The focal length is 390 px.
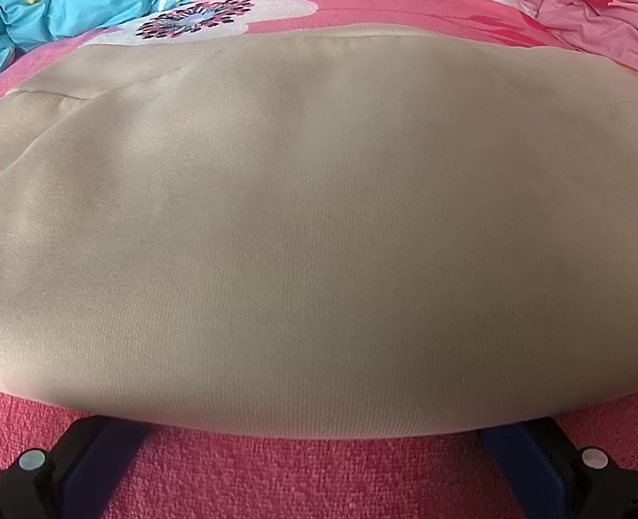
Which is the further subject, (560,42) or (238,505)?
(560,42)

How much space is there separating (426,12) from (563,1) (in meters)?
0.23

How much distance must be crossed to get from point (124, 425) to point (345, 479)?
0.179 feet

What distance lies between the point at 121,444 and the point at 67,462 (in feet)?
0.06

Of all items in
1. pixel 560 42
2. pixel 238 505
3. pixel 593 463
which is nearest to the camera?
pixel 593 463

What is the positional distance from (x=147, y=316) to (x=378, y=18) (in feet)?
1.15

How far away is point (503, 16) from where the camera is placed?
377mm

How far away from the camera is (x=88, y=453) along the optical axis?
0.221ft

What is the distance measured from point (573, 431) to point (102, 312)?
12.4cm

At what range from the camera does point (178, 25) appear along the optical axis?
1.032ft

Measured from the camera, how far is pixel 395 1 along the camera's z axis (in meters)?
0.36

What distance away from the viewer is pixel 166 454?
0.08m

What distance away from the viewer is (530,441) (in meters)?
0.07

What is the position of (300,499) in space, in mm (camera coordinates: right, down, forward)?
(-4, 56, 80)

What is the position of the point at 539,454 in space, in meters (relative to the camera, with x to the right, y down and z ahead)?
(0.047, 0.040, 0.067)

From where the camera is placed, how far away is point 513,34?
334mm

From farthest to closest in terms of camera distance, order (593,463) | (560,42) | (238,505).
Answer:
(560,42) > (238,505) > (593,463)

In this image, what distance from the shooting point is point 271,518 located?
76mm

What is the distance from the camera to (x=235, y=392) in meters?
0.07

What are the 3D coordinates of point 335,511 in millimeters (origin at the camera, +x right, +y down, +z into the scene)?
(4, 58, 78)

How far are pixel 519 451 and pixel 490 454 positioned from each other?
13 millimetres

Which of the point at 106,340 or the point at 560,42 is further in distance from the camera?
the point at 560,42

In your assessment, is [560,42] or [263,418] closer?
[263,418]
